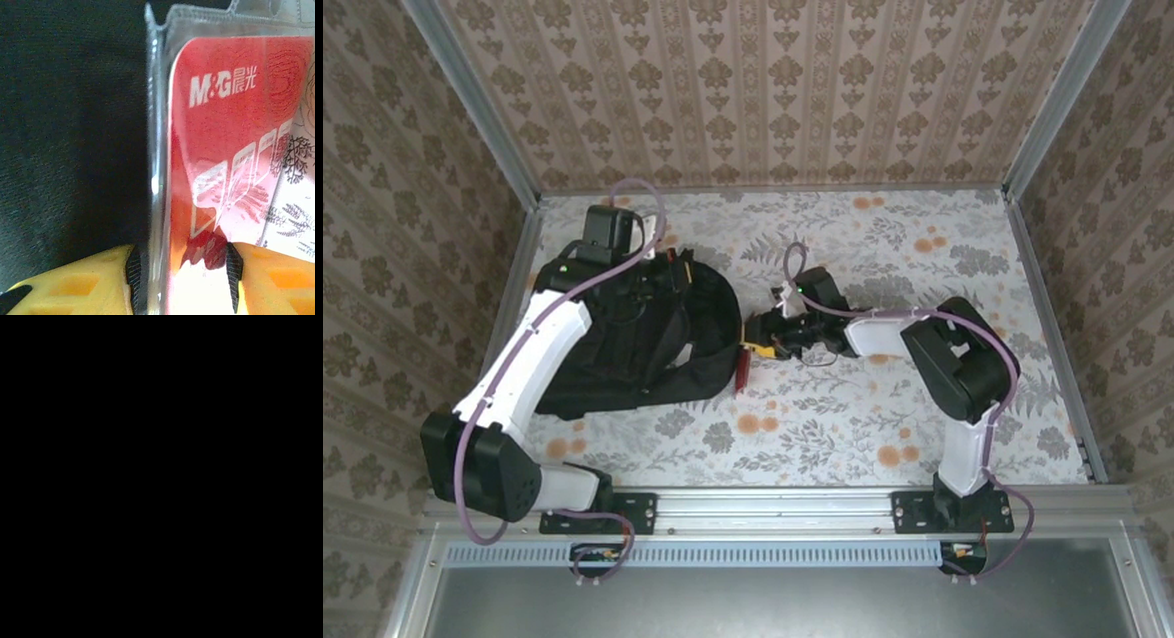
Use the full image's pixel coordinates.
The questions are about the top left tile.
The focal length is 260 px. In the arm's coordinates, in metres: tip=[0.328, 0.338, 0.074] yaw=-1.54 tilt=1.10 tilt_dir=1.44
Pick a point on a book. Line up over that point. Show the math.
Book: pixel (231, 131)
Where the gripper would land: (247, 232)
Error right in the picture: about 0.011 m, ignoring height (the point only appears left of the landing spot because of the viewpoint)
Error up in the picture: about 0.047 m
Picture right, in the arm's axes = (cos(yaw), sin(yaw)) = (cos(-1.54), sin(-1.54)) = (0.031, -1.000)
Picture up, in the arm's axes = (-sin(yaw), cos(yaw)) = (1.000, 0.031)
Move = error right * picture right + error up * picture up = 0.011 * (0.031, -1.000) + 0.047 * (1.000, 0.031) = (0.047, -0.010) m
New position = tip + move = (0.328, 0.338) + (0.047, -0.010) = (0.375, 0.328) m
Distance to move = sqrt(0.047^2 + (-0.010)^2) = 0.048 m
Lined up before the move (within 0.02 m)? 0.048 >= 0.02, so no
